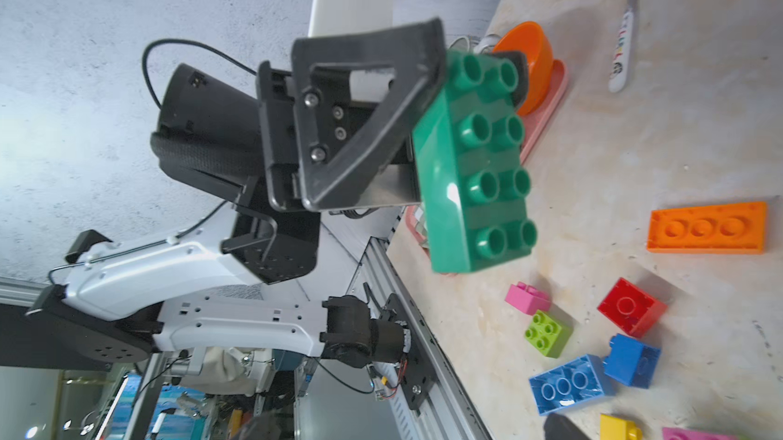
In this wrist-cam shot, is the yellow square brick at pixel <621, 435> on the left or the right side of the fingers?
right
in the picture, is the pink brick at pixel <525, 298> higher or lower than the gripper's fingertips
Higher
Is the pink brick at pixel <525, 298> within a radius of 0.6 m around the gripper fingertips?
Yes
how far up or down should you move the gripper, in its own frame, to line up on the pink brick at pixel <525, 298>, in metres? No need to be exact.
0.10 down
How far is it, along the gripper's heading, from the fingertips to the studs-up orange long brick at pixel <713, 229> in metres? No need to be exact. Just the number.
0.14
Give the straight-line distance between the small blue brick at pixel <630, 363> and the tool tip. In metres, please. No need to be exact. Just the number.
0.21
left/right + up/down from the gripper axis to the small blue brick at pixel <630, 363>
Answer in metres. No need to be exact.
0.16 right, 0.09 down
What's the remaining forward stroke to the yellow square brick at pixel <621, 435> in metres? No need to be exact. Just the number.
0.09
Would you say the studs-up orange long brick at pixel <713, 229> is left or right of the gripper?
right
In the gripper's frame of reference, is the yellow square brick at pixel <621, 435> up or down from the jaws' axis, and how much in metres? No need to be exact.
0.13 down
